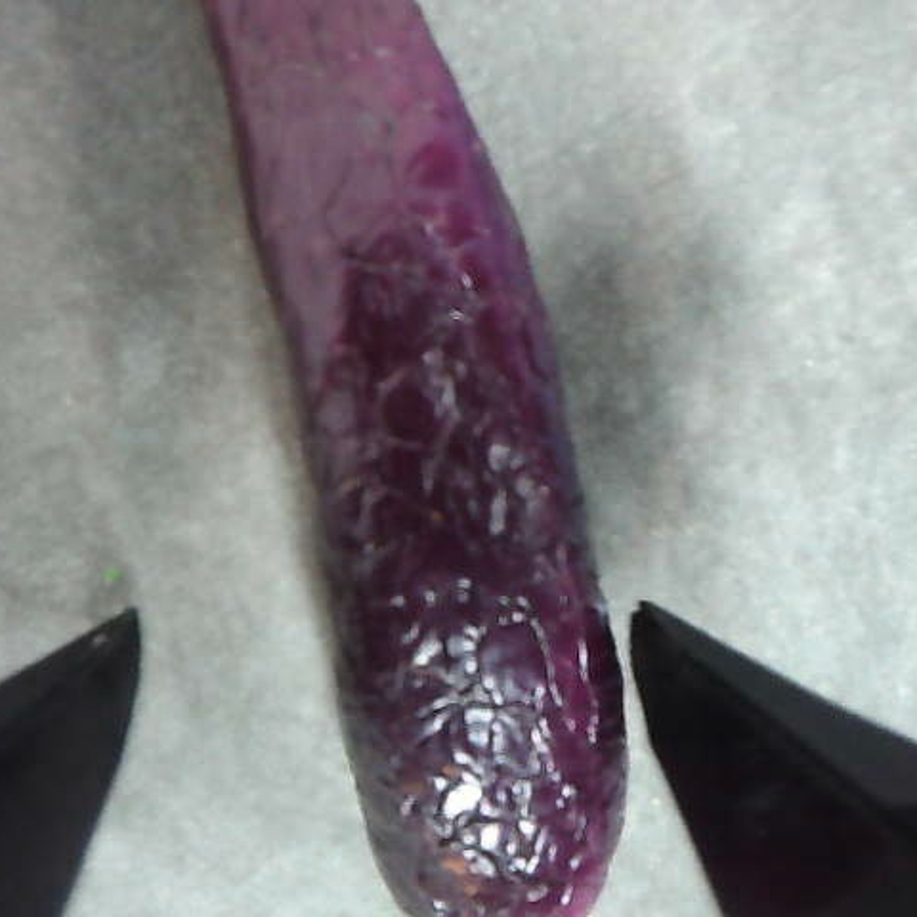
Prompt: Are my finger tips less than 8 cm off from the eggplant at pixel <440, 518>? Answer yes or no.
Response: Yes

